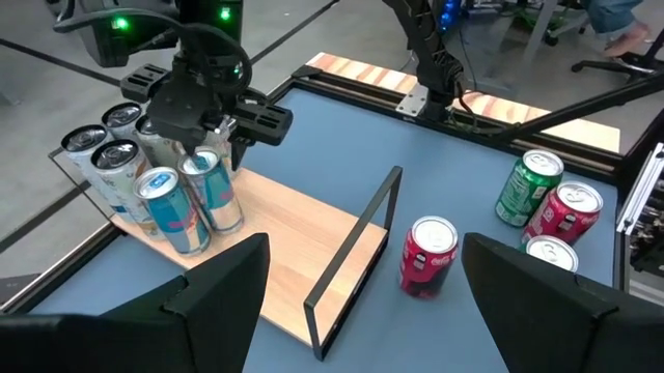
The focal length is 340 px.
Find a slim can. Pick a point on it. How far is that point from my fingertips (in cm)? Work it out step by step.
Where the fingertips would meet: pixel (365, 248), depth ≈ 11.0 cm
Slim can: pixel (201, 167), depth ≈ 43.3 cm
Ahead = object depth - fingertip depth = 43.3 - 11.0 = 32.3 cm
Right of the fingertips ≈ -18.1 cm
Down from the fingertips ≈ -4.8 cm
Total distance = sqrt(ahead^2 + right^2 + down^2) = sqrt(32.3^2 + (-18.1)^2 + (-4.8)^2) = 37.3 cm
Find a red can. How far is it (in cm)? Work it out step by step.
Location: (432, 237)
Opposite edges: (404, 252), (453, 262)
Span in the image = sqrt((453 - 404)^2 + (262 - 252)^2) = 50 px
Physical span ≈ 6.0 cm
Depth = focal length * physical span / span in the image = 340 * 6.0 / 50 = 40.8 cm
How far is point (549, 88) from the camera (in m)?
2.41
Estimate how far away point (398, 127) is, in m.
0.76
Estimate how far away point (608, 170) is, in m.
0.62
